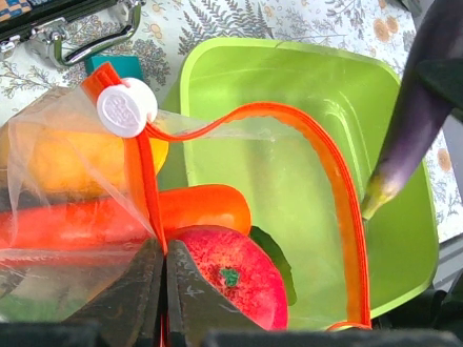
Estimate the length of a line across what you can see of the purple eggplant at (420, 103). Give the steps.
Actual size ≈ 4.0 cm
Endpoints: (398, 96), (448, 113)
Size in pixels = √((448 - 398)² + (113 - 96)²) = 53 px
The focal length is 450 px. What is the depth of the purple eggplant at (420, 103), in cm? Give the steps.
Distance from the camera = focal length · actual size / size in pixels = 450 · 4.0 / 53 = 34.0 cm
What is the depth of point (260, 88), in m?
0.521
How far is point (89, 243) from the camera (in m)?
0.153
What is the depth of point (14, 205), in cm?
17.3
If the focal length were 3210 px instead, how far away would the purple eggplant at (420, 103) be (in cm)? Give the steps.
Distance from the camera = focal length · actual size / size in pixels = 3210 · 4.0 / 53 = 242.3 cm
